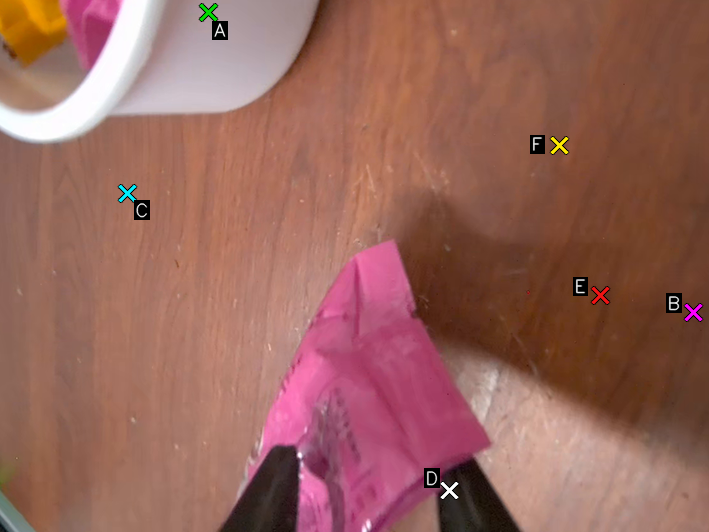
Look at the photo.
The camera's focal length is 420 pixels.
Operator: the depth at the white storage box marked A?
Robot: 3.4 in
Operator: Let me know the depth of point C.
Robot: 7.4 in
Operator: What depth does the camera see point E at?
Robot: 3.9 in
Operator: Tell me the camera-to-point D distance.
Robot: 3.3 in
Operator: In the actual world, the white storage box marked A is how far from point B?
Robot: 4.8 in
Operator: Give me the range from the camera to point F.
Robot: 3.8 in
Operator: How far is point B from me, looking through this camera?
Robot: 3.6 in
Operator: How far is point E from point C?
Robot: 7.3 in
